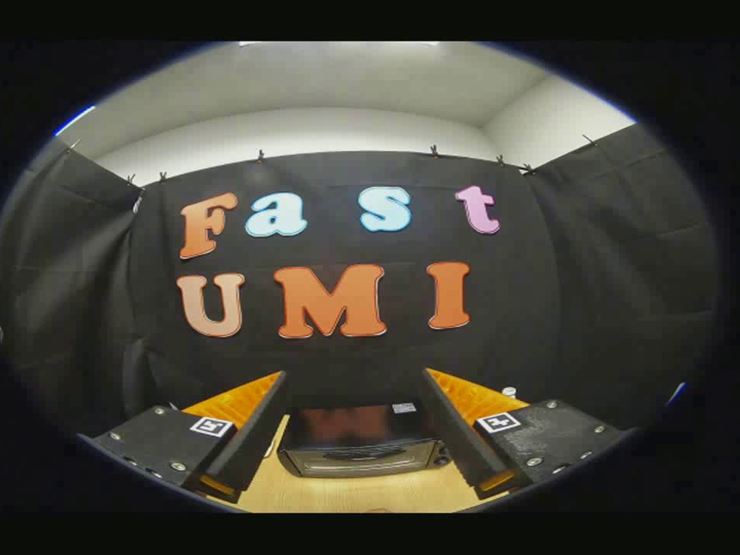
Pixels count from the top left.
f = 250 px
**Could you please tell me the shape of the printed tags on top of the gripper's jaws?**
Square

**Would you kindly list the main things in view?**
Gripper jaws, toaster oven, table, letters, black curtains

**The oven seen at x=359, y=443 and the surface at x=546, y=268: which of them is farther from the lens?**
The surface at x=546, y=268.

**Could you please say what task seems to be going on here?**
Possibly approaching the oven with an open gripper

